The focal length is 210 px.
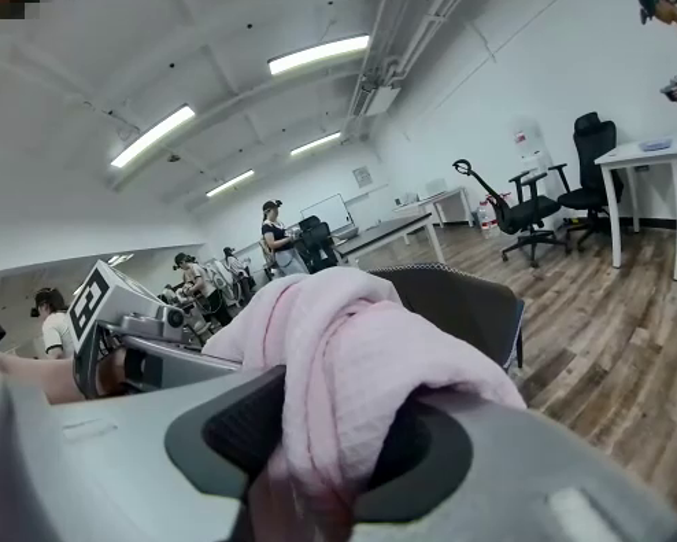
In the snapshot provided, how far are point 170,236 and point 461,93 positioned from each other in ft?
19.74

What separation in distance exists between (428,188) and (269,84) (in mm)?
3064

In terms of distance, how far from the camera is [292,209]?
524.9cm

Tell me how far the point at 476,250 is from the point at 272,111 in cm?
408.5

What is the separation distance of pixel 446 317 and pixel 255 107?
3.85 meters

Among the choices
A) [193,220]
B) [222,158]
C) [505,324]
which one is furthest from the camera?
[193,220]

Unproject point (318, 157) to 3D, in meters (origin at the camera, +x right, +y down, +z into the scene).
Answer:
(-0.510, -3.098, 5.193)

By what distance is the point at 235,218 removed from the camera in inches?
198.98

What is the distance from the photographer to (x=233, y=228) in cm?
507.4

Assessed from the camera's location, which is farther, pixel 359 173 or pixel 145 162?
pixel 359 173

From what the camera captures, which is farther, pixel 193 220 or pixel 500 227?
pixel 193 220

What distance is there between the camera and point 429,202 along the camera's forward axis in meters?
3.17

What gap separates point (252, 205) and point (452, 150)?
4.71 meters

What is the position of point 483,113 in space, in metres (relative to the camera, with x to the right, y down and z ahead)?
(1.929, -2.034, 2.031)

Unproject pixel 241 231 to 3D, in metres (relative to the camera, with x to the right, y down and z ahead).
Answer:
(-2.566, -1.062, 5.124)

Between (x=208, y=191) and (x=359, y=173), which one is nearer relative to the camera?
(x=208, y=191)

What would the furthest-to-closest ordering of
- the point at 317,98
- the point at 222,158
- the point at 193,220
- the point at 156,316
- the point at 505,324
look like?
the point at 193,220 > the point at 222,158 > the point at 317,98 > the point at 505,324 > the point at 156,316

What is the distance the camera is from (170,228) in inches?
153.13

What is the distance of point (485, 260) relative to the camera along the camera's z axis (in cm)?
199.0

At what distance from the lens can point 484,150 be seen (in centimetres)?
235.0

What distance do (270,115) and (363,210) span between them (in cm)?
325.7

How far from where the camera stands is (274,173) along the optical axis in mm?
5071

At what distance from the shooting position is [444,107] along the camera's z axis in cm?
255.9
